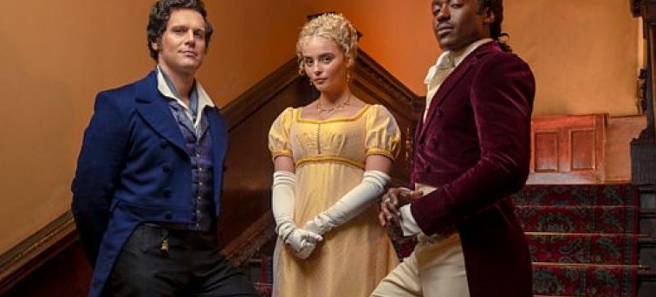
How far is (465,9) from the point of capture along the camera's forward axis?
2217 millimetres

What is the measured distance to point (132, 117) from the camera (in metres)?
2.53

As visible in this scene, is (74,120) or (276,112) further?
(276,112)

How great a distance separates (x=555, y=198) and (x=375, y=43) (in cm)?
255

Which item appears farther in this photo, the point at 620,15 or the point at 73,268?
the point at 620,15

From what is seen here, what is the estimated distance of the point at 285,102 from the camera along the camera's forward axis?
4.92 metres

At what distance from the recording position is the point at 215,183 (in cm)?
266

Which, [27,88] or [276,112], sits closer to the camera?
[27,88]

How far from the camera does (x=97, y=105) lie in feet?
8.38

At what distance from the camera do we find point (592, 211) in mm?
4257

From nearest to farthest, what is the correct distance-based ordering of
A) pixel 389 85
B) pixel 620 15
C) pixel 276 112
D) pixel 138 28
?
pixel 138 28 < pixel 276 112 < pixel 389 85 < pixel 620 15

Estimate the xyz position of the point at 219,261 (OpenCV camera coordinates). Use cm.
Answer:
(-33, 34, 265)

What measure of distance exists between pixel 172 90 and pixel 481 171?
111 centimetres

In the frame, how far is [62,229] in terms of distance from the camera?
130 inches

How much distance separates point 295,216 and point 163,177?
25.4 inches

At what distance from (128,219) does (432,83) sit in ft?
3.09

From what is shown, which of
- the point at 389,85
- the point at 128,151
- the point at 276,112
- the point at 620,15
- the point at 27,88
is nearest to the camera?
the point at 128,151

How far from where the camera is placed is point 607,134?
8.50 m

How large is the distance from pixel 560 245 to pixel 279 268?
1.58 meters

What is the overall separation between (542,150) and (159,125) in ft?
21.8

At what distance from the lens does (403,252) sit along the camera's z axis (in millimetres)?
4169

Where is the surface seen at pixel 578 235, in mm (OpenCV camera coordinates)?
(1151, 402, 4004)

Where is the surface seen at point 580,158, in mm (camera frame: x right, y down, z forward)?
(2453, 93, 8481)
